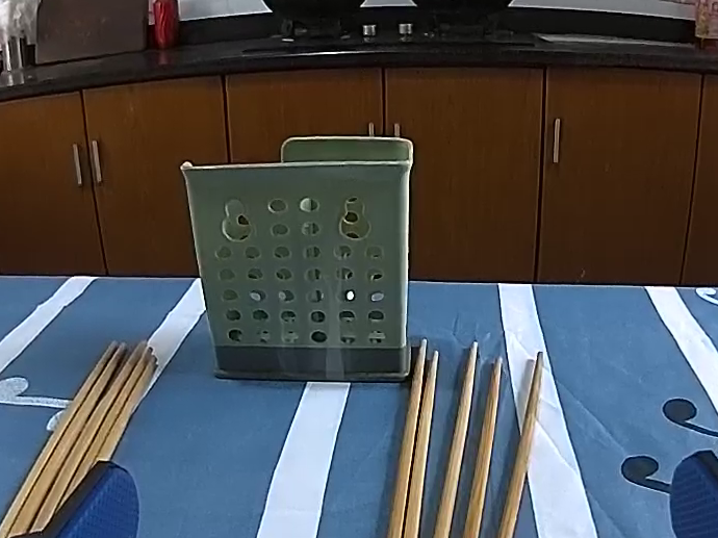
Q: What's the actual width across the green perforated utensil holder at pixel (300,244)?
A: ~5.0 in
Q: Distance of the green perforated utensil holder at pixel (300,244) from the lens?
A: ~14.5 in
